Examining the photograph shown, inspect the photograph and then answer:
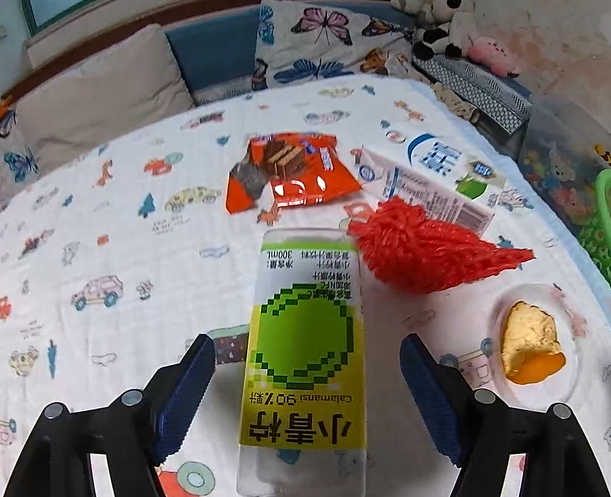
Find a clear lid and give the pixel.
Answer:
(562, 386)

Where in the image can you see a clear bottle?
(304, 367)

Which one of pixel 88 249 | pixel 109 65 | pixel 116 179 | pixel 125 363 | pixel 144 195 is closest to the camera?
pixel 125 363

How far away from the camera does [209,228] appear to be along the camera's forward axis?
0.730ft

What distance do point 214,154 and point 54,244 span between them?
195 mm

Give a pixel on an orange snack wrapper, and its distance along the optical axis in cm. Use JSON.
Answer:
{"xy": [291, 173], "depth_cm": 21.9}

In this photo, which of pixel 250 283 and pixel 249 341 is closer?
pixel 249 341

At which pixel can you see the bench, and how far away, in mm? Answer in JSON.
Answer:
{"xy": [122, 240], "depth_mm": 220}

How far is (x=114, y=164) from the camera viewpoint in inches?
11.55

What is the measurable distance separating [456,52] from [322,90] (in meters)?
0.881

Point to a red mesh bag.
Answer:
(426, 250)

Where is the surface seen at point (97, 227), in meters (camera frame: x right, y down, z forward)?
(-0.196, -0.022, 0.232)

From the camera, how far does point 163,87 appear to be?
772 millimetres

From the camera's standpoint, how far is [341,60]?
864 millimetres

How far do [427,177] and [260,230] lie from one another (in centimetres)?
12.5

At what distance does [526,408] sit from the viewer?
12.8 centimetres

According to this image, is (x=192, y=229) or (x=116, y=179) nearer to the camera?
(x=192, y=229)

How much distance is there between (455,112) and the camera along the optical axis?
0.832 m

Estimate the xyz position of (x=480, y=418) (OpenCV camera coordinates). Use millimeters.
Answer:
(48, 45, 61)

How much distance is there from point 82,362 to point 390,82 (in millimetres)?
491

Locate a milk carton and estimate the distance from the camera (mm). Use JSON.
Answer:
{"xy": [432, 173], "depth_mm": 188}

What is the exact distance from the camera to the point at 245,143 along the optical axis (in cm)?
29.1

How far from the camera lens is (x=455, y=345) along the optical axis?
0.159m
